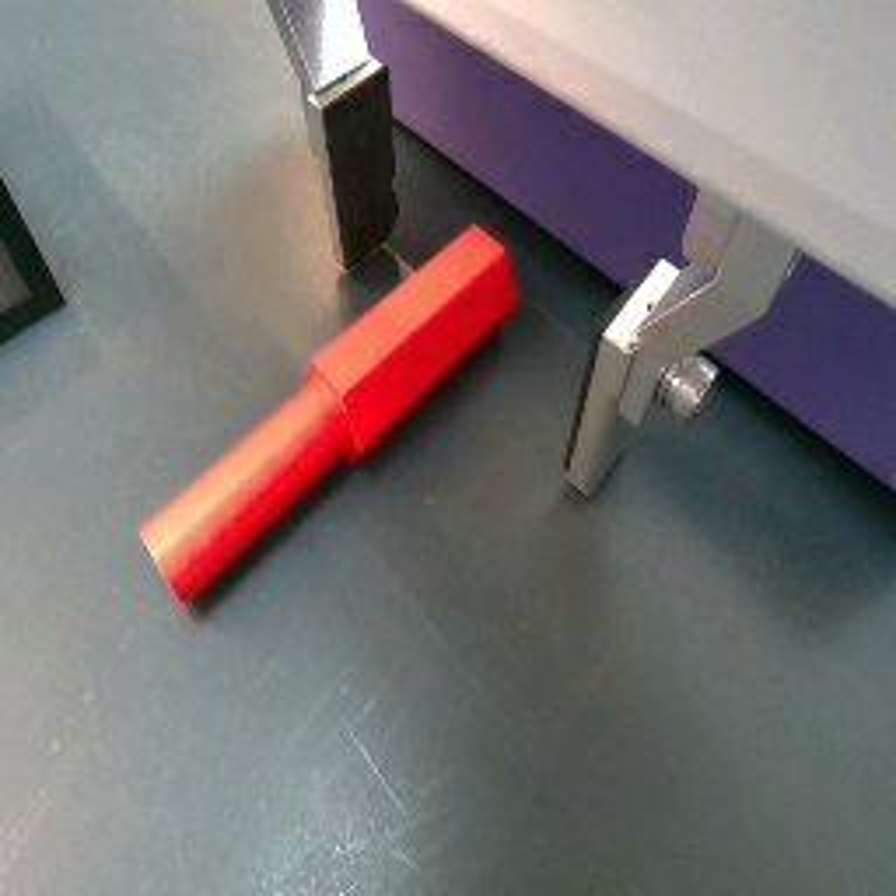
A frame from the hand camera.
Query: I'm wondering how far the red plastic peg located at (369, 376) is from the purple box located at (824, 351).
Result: 4.1 inches
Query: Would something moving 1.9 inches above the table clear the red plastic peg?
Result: Yes
